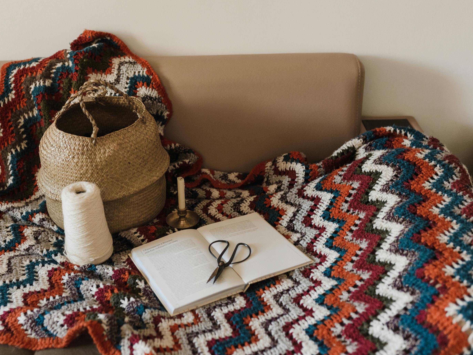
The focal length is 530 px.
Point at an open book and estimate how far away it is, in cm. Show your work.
Location: (197, 265)
Edge pixels: (143, 274), (298, 249)
Span in pixels = sqrt((298 - 143)^2 + (274 - 249)^2) = 157 px
Physical span ≈ 28.9 cm
Distance = focal length * physical span / span in pixels = 530 * 28.9 / 157 = 97.6 cm
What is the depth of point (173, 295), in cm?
90.7
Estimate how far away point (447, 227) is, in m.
0.85
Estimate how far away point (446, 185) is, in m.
0.93
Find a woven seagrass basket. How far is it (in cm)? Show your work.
Location: (105, 155)
Edge pixels: (67, 100), (148, 220)
Span in pixels = sqrt((148 - 67)^2 + (220 - 100)^2) = 145 px
Physical span ≈ 28.3 cm
Distance = focal length * physical span / span in pixels = 530 * 28.3 / 145 = 103.4 cm
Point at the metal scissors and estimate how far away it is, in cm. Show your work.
Location: (221, 261)
Edge pixels: (206, 281), (242, 242)
Span in pixels = sqrt((242 - 206)^2 + (281 - 242)^2) = 53 px
Physical span ≈ 9.5 cm
Distance = focal length * physical span / span in pixels = 530 * 9.5 / 53 = 95.0 cm
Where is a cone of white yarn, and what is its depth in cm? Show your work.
Location: (85, 224)
Edge pixels: (78, 181), (91, 263)
Span in pixels = sqrt((91 - 78)^2 + (263 - 181)^2) = 83 px
Physical span ≈ 14.9 cm
Distance = focal length * physical span / span in pixels = 530 * 14.9 / 83 = 95.1 cm
